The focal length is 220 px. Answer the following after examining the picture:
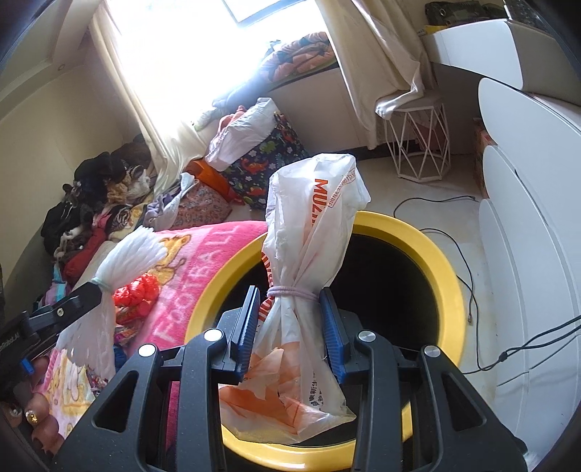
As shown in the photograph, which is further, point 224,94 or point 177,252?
point 224,94

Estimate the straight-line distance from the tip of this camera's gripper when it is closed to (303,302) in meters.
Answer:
0.018

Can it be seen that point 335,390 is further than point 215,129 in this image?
No

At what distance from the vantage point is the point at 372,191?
1.130 metres

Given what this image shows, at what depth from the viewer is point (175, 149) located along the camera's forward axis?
62.27 inches

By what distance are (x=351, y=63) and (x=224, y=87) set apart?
3.245ft

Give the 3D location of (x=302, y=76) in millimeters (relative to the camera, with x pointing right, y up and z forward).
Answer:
(79, 979, 1086)

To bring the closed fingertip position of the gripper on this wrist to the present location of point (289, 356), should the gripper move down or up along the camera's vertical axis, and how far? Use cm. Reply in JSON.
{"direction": "down", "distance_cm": 1.9}

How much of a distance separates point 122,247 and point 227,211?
1555 mm

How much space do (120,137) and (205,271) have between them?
9.011 ft

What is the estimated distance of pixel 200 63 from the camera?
158.2 centimetres

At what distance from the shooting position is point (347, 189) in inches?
4.76

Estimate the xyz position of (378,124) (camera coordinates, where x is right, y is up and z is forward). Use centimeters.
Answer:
(48.4, 61.4, 102.1)

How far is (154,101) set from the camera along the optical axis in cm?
132.4

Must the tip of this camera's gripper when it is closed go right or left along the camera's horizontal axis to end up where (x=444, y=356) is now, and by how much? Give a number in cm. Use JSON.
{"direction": "right", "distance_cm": 5.7}

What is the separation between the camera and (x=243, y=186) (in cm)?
129.4

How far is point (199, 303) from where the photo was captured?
246mm

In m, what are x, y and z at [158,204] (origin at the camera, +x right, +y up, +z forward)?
(-0.944, 0.244, 1.396)

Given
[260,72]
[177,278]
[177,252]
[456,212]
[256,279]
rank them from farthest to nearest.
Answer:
[260,72] > [456,212] > [177,252] > [177,278] > [256,279]

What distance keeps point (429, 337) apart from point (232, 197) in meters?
1.718

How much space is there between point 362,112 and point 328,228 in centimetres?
114.5

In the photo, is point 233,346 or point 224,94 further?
point 224,94

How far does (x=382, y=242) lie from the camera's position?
9.10 inches

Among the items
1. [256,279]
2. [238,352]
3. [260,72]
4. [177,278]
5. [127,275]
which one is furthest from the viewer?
[260,72]

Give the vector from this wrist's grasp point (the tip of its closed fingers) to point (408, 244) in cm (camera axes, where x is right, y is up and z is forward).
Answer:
(11.5, 3.1, 6.7)

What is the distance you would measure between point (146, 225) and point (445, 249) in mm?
1815

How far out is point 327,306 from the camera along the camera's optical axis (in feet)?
0.335
